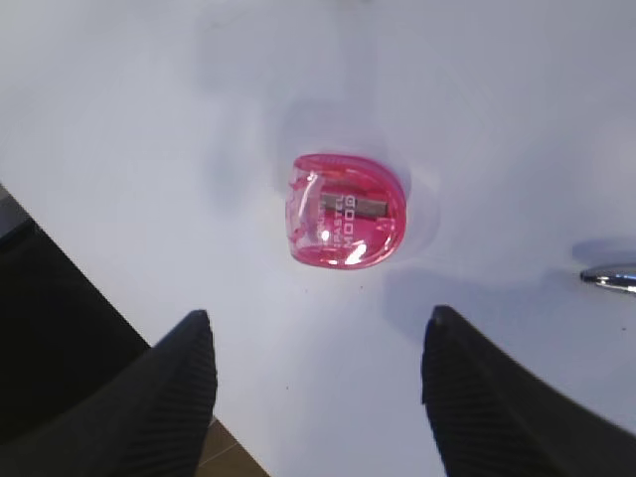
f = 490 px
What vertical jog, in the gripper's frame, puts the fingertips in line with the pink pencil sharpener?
Around 0.9 centimeters up, I think.
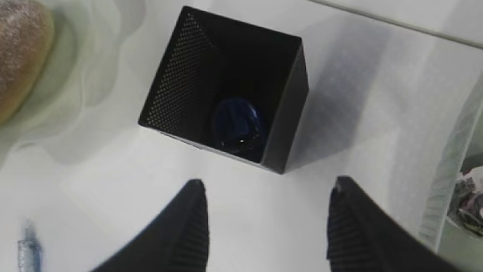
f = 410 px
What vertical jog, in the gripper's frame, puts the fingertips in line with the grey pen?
Around 16.3 centimeters down, I think.
